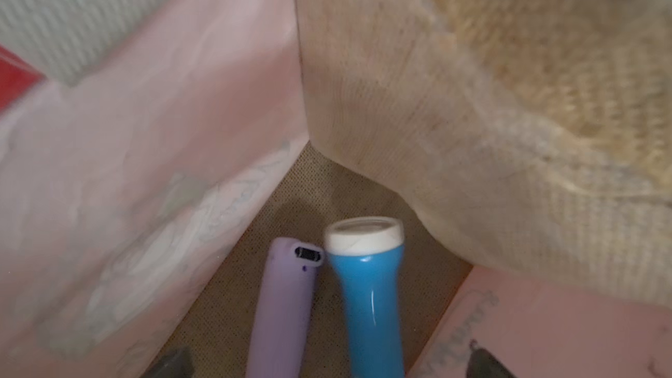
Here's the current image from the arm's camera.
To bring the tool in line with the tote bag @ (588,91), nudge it right.
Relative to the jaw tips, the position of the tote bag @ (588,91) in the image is higher.
